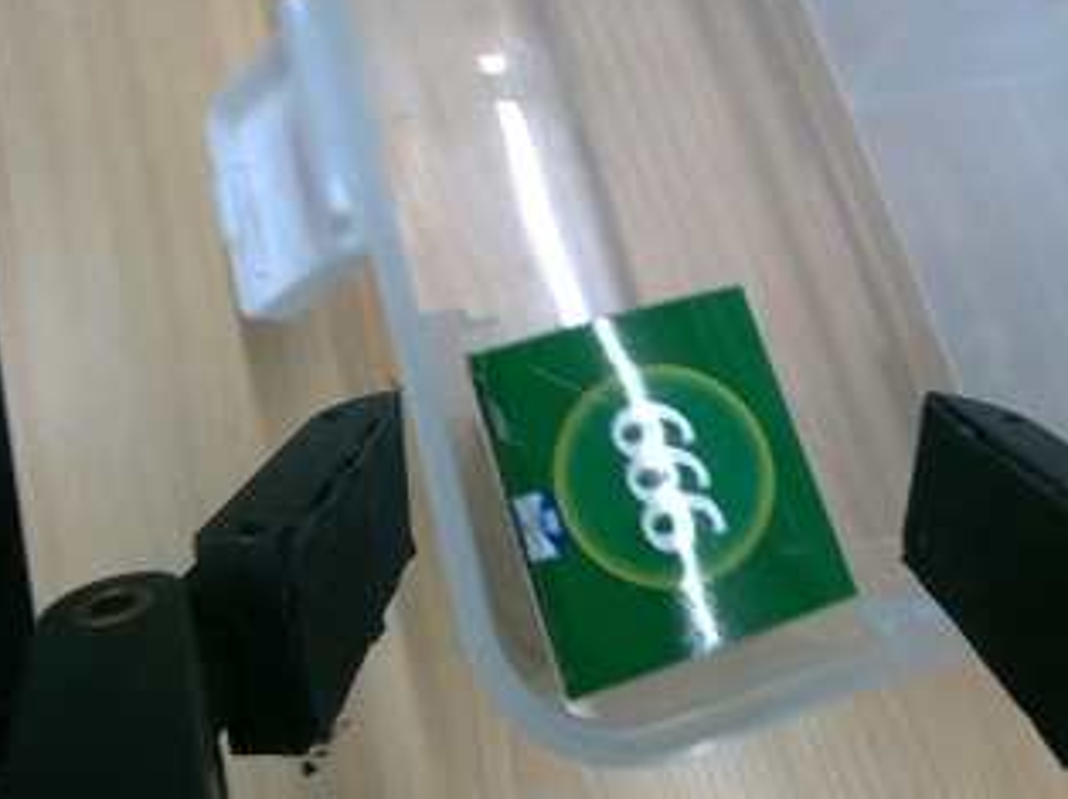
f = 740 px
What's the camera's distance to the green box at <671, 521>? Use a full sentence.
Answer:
The green box at <671, 521> has a depth from the camera of 7.0 inches.
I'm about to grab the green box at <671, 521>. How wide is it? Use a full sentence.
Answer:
The width across the green box at <671, 521> works out to 2.9 inches.
